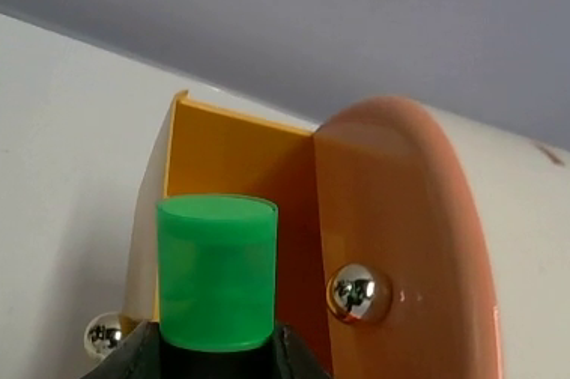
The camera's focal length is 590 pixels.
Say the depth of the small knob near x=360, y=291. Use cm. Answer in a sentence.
The distance between the lens and the small knob near x=360, y=291 is 20.0 cm.
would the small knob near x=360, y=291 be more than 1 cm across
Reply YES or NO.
YES
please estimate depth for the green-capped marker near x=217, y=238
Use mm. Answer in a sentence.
Measured from the camera, the green-capped marker near x=217, y=238 is 119 mm away.
